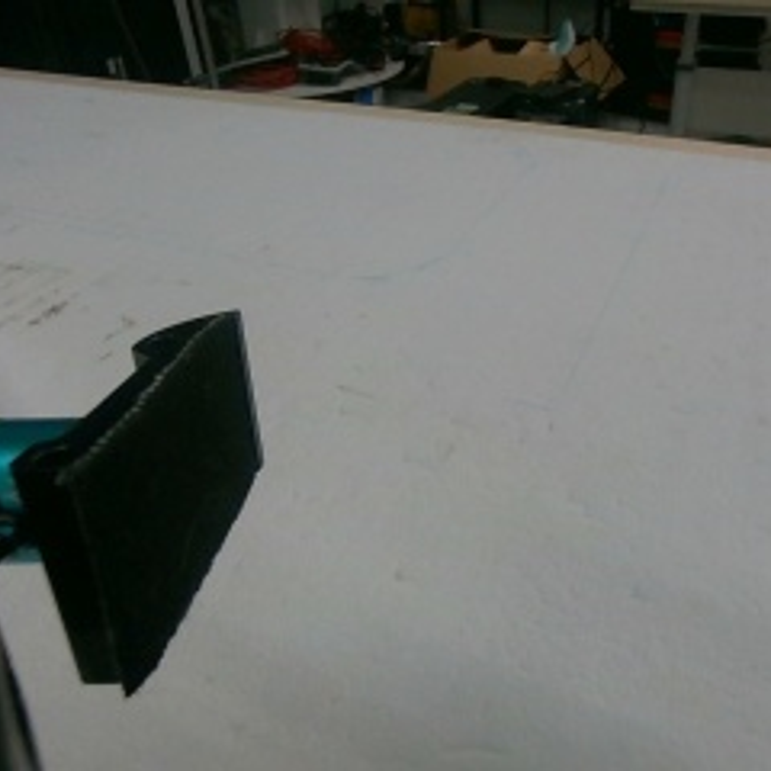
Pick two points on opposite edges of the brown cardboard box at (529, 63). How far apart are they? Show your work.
True size ≈ 67.6 cm
Endpoints: (431, 66), (611, 62)
Apparent size = √((611 − 431)² + (66 − 62)²) = 180 px
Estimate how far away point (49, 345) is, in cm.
23.9
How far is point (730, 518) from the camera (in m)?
0.173
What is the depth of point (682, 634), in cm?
14.7
